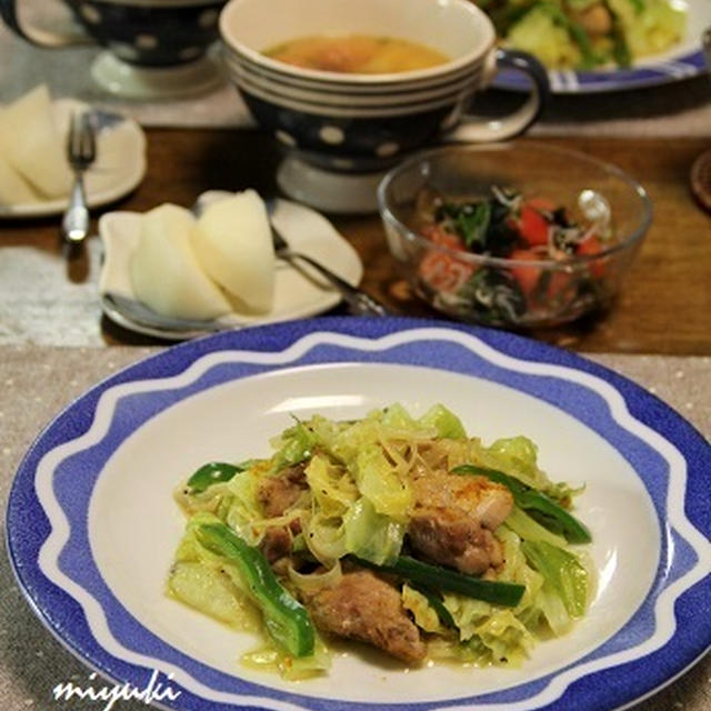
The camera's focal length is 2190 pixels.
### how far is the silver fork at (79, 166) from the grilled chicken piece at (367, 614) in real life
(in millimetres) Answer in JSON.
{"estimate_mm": 405}

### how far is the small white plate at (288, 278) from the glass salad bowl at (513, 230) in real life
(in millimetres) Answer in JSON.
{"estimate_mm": 107}

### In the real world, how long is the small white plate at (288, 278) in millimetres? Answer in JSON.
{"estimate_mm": 121}

